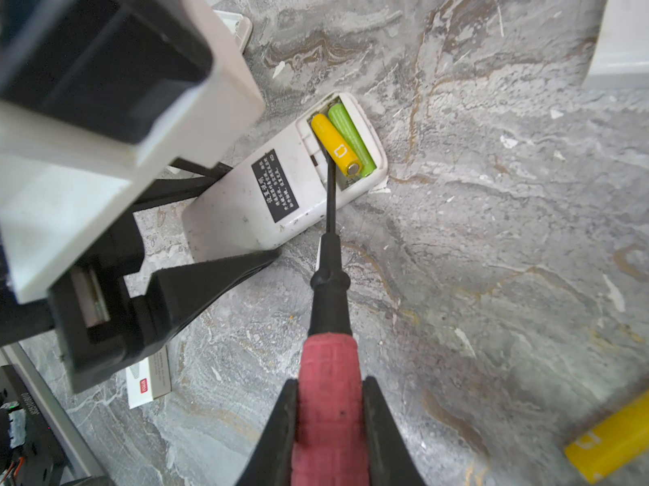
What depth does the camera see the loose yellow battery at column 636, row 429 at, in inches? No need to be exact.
3
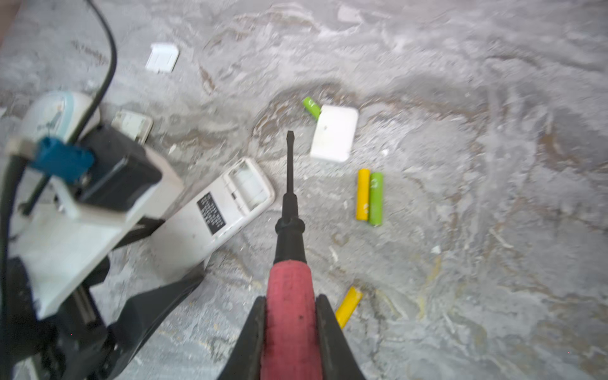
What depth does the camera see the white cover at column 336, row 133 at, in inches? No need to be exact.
8
